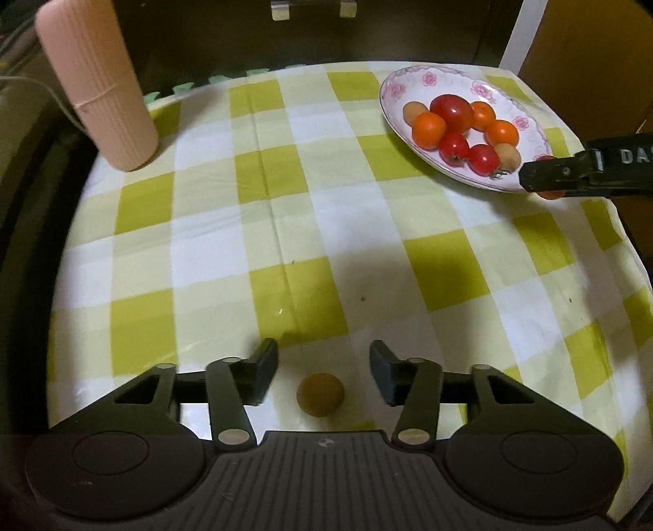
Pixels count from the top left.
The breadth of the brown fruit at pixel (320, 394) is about 2.8 centimeters.
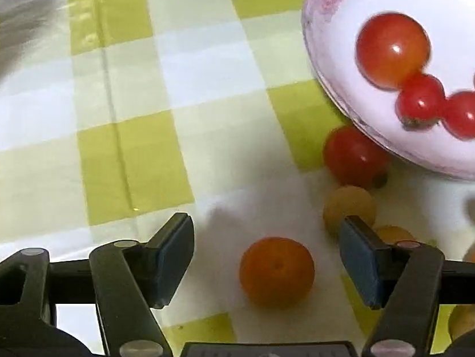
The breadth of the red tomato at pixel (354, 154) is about 3.7 centimeters.
